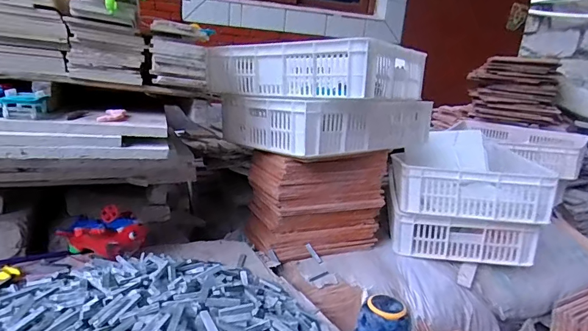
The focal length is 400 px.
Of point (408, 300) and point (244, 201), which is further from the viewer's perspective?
point (244, 201)

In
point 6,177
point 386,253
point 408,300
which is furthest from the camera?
point 386,253

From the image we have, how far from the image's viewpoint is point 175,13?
2187 millimetres

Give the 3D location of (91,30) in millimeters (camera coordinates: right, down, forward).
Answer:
(-423, -282, 828)

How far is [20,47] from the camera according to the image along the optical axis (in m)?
0.81

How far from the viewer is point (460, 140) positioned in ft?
5.31

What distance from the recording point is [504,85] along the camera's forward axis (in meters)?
2.19

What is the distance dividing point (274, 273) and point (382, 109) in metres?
0.53

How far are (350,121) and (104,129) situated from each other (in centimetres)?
58.3

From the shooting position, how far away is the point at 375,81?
0.94 m

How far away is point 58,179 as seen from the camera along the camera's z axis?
0.97 meters

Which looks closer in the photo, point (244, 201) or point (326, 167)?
point (326, 167)

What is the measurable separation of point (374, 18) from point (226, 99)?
1.79 m

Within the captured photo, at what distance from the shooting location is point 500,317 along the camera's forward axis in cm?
119.7

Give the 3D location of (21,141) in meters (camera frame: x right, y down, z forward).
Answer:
(-0.500, -0.044, 0.729)

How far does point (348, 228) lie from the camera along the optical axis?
3.994 ft

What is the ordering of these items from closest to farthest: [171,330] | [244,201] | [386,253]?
[171,330], [386,253], [244,201]

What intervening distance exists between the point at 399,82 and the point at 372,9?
1.81 m

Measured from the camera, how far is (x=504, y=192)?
1.13 m

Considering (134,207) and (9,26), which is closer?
(9,26)

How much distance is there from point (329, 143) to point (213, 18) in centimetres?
164.6

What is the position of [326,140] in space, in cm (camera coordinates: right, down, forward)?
(8.2, -6.3, 101.6)

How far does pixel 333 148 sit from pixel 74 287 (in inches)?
25.82
